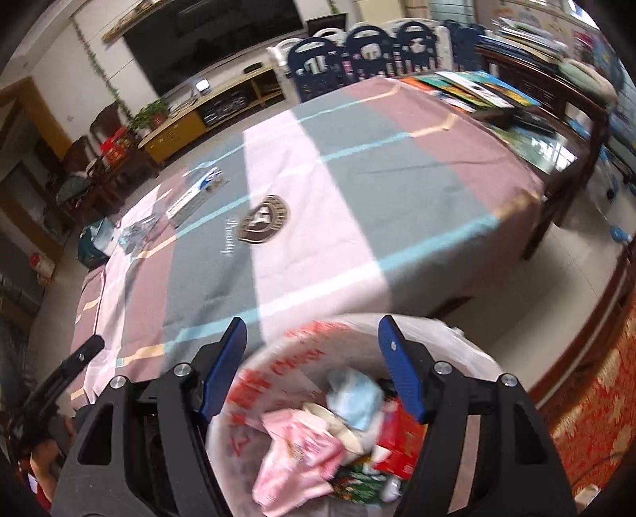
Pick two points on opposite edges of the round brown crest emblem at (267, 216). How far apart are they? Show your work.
Actual size ≈ 7.9 cm
Endpoints: (242, 241), (284, 201)
Size in the image = √((284 - 242)² + (241 - 201)²) = 58 px
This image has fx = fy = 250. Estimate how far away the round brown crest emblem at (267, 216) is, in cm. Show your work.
Depth = focal length × actual size / size in the image = 250 × 7.9 / 58 = 34.1 cm
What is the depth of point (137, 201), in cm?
187.6
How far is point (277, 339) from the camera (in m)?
0.217
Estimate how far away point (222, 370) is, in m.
0.080
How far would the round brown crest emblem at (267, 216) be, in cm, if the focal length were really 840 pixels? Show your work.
Depth = focal length × actual size / size in the image = 840 × 7.9 / 58 = 114.4 cm
